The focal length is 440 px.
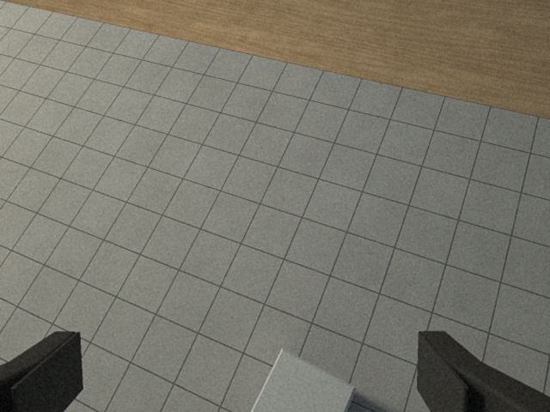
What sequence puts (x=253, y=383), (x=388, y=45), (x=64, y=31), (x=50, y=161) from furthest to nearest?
(x=388, y=45)
(x=64, y=31)
(x=50, y=161)
(x=253, y=383)

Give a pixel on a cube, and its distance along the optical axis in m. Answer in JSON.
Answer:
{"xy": [302, 388], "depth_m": 0.298}

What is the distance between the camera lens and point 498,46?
4.102 feet

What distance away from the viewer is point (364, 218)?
407 millimetres

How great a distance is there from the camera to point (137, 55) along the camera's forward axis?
1.798 feet

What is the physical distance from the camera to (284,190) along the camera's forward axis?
17.03 inches

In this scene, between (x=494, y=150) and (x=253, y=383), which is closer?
(x=253, y=383)

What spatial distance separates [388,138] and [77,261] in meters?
0.330

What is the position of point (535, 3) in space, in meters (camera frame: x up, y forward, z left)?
(0.597, 1.300, -0.769)

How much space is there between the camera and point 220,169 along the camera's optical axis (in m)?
0.455

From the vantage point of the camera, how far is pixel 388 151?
1.428 ft

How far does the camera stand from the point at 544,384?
327 mm

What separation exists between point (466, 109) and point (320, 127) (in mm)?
147

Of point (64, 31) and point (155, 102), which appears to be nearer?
point (155, 102)

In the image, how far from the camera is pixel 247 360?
367 mm

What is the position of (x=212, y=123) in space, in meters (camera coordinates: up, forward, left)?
(0.091, 0.483, 0.068)

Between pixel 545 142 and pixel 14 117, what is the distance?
583mm

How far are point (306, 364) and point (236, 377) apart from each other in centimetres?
8.4
